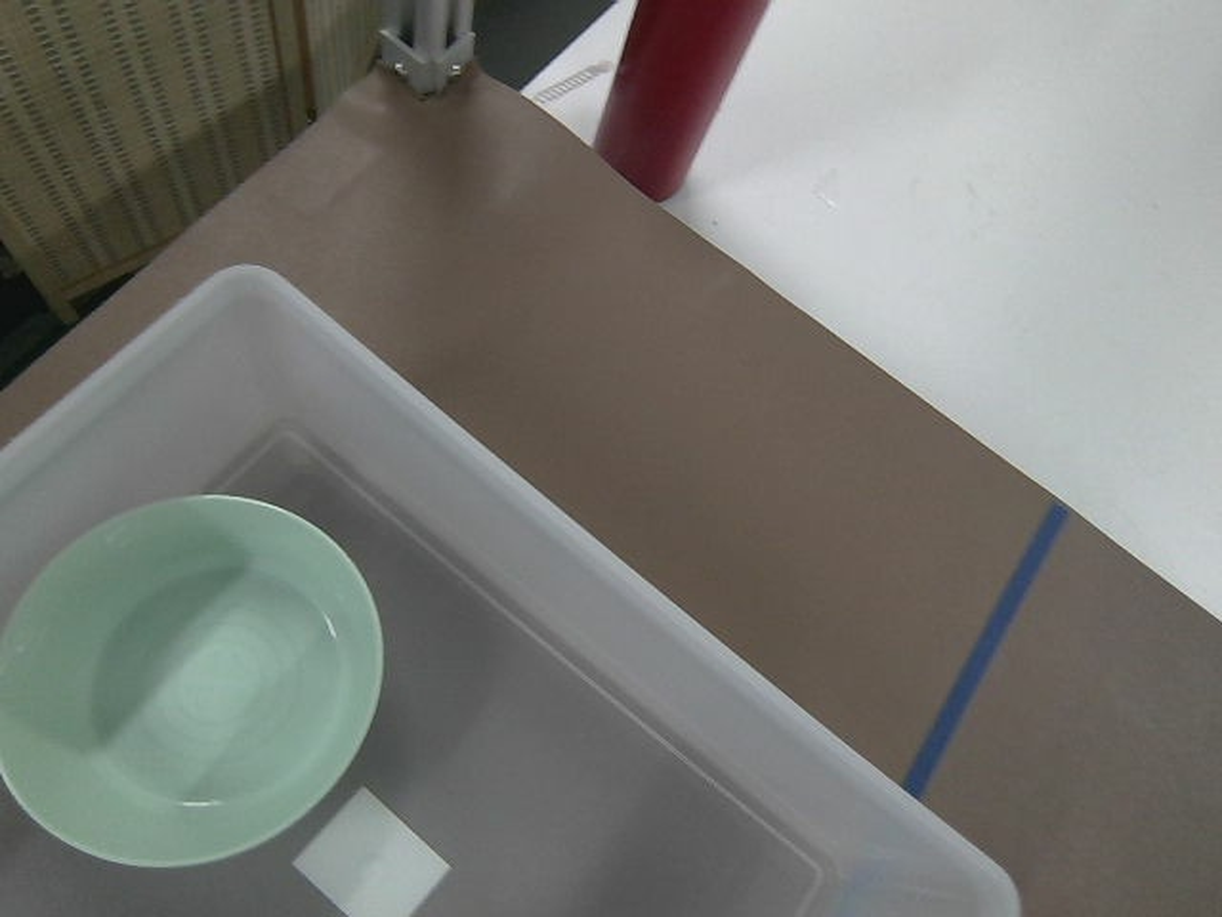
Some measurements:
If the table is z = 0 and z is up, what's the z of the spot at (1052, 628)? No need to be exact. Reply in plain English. Its height is 0 inches.
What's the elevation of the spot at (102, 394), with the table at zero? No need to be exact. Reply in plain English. It's 4 inches up.
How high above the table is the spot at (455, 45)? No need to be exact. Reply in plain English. Its height is 1 inch.
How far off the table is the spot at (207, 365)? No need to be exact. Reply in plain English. It's 3 inches up.
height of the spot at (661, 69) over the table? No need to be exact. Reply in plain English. Its height is 0 inches.
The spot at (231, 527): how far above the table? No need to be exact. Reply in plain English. It's 1 inch up.
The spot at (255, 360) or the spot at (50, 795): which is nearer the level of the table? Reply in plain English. The spot at (50, 795) is lower.
